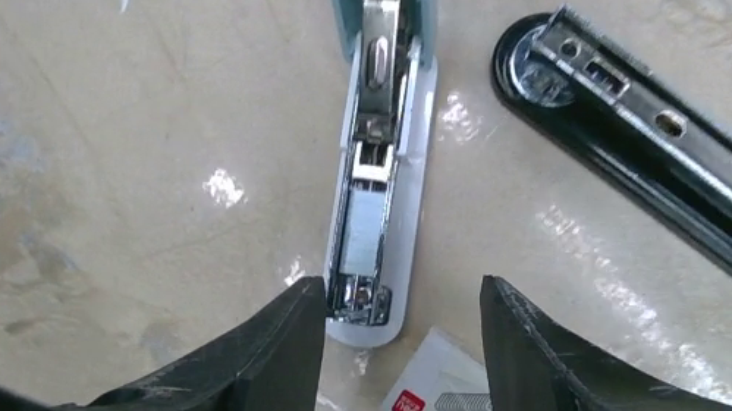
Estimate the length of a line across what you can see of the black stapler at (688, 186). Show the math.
Physical span ~ 3.6 cm
Opposite edges: (662, 222), (728, 134)
Span in pixels = sqrt((728 - 662)**2 + (222 - 134)**2) = 110 px
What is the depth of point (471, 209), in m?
0.201
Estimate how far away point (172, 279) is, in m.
0.213
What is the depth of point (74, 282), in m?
0.218
